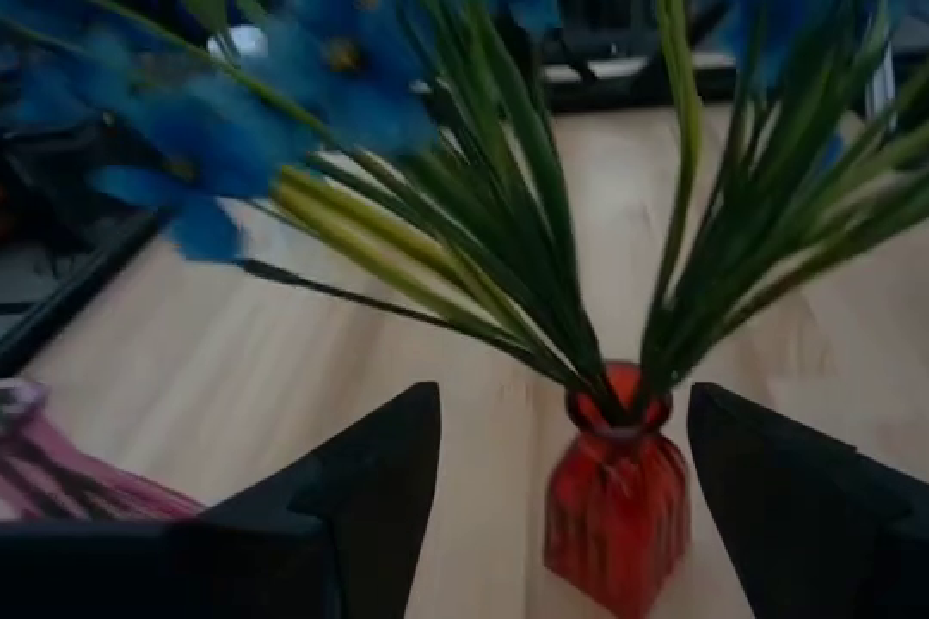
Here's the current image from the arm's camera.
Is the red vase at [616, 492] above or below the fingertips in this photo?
Below.
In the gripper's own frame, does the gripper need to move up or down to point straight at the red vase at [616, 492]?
Down.
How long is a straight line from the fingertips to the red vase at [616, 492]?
10.8 cm.
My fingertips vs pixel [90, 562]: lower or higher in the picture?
Higher.
